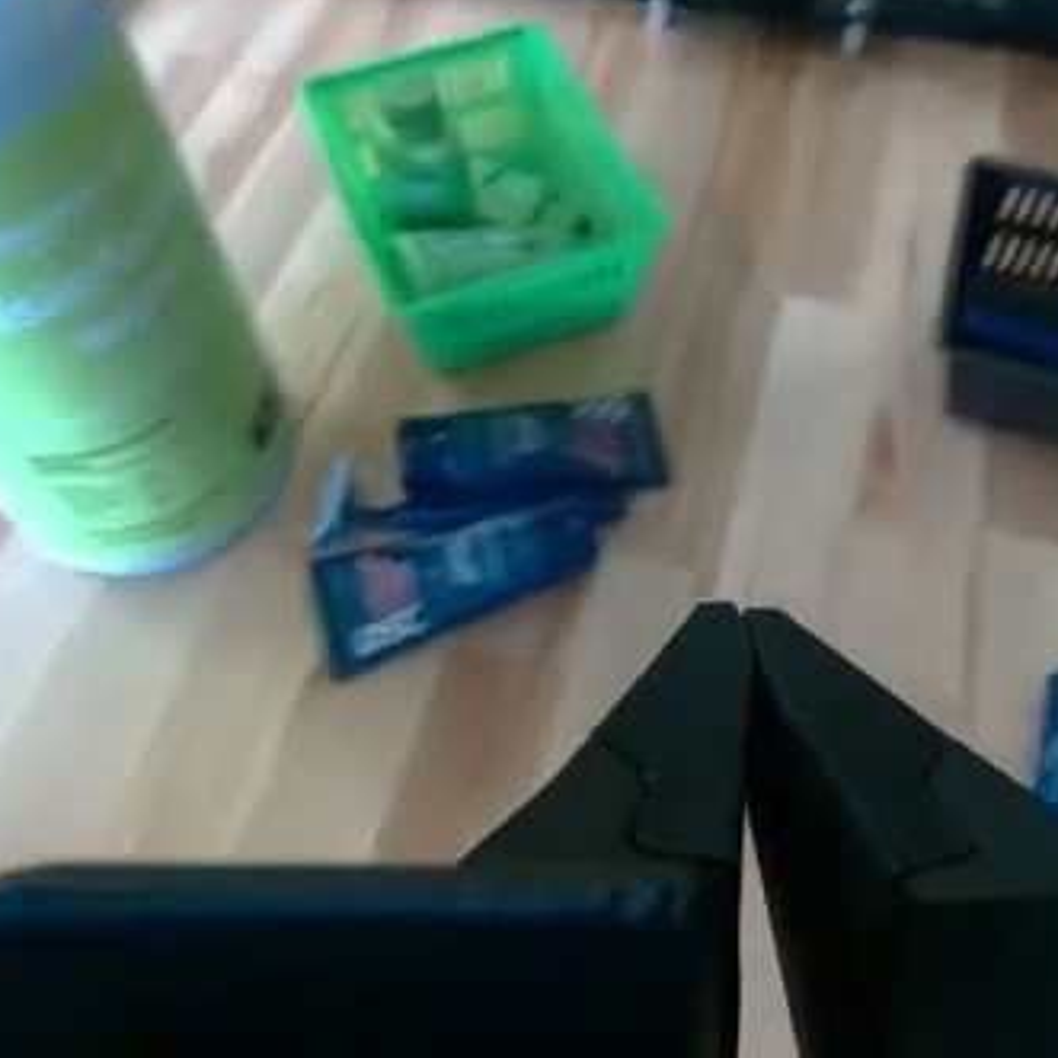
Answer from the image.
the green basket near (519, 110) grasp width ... 11 cm
